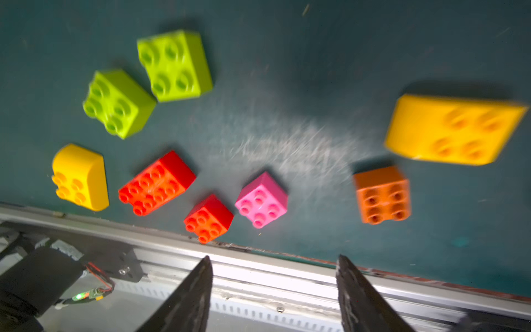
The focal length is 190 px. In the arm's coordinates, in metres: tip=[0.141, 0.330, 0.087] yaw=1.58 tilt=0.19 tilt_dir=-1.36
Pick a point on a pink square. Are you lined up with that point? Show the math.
Pink square: at (261, 200)
Where the gripper would land: (285, 180)
Offset right in the picture ≈ -0.016 m
Offset up in the picture ≈ -0.008 m
Picture right, in the arm's axes = (cos(yaw), sin(yaw)) = (cos(1.58), sin(1.58)) = (-0.009, 1.000)
Picture up, in the arm's axes = (-sin(yaw), cos(yaw)) = (-1.000, -0.009)
Move = offset right × picture right + offset up × picture up = -0.016 × (-0.009, 1.000) + (-0.008) × (-1.000, -0.009) = (0.008, -0.016) m
New position = tip + move = (0.141, 0.330) + (0.008, -0.016) = (0.149, 0.314) m
Distance to move = √(0.008² + (-0.016)²) = 0.018 m
Lined up (within 0.02 m)? 0.018 < 0.02, so yes
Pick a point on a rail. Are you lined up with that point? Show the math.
Rail: at (273, 272)
Where the gripper would land: (285, 180)
Offset right in the picture ≈ -0.008 m
Offset up in the picture ≈ -0.125 m
Picture right, in the arm's axes = (cos(yaw), sin(yaw)) = (cos(1.58), sin(1.58)) = (-0.009, 1.000)
Picture up, in the arm's axes = (-sin(yaw), cos(yaw)) = (-1.000, -0.009)
Move = offset right × picture right + offset up × picture up = -0.008 × (-0.009, 1.000) + (-0.125) × (-1.000, -0.009) = (0.125, -0.007) m
New position = tip + move = (0.141, 0.330) + (0.125, -0.007) = (0.266, 0.323) m
Distance to move = √(0.125² + (-0.007)²) = 0.125 m
Lined up (within 0.02 m)? 0.125 ≥ 0.02, so no
